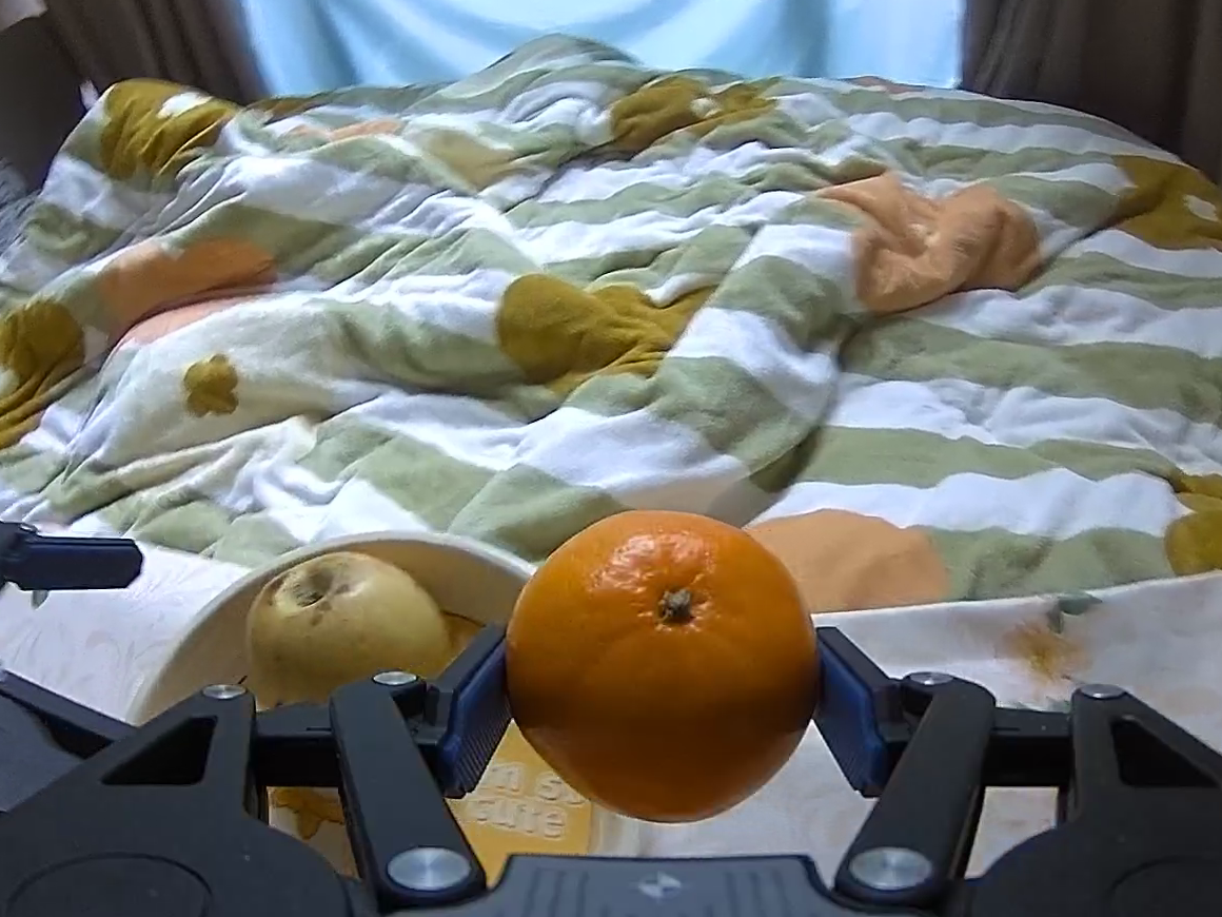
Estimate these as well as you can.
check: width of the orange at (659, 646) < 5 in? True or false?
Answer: true
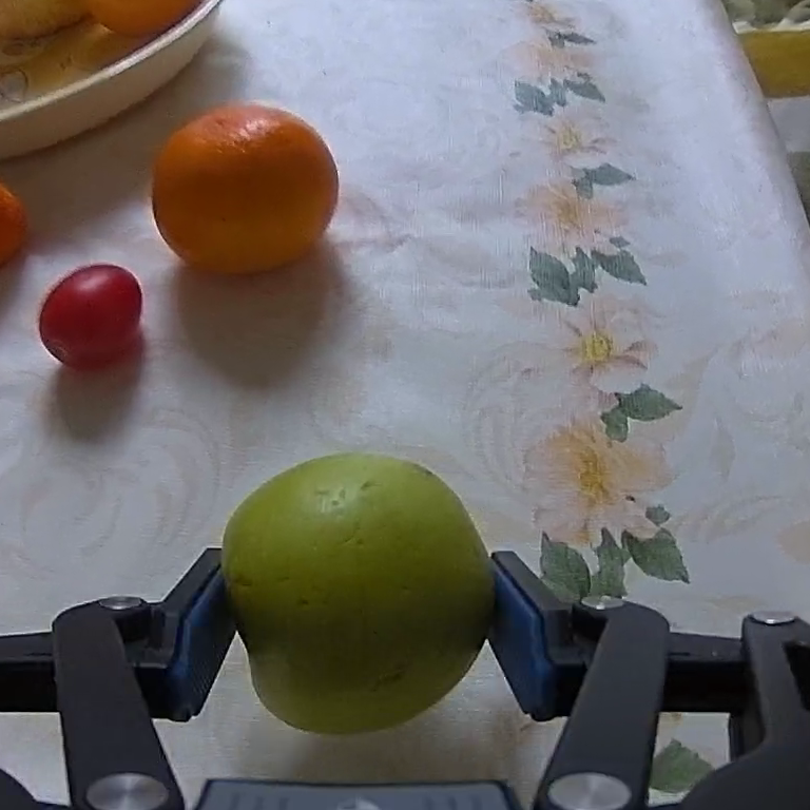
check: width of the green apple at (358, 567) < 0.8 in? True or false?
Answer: false
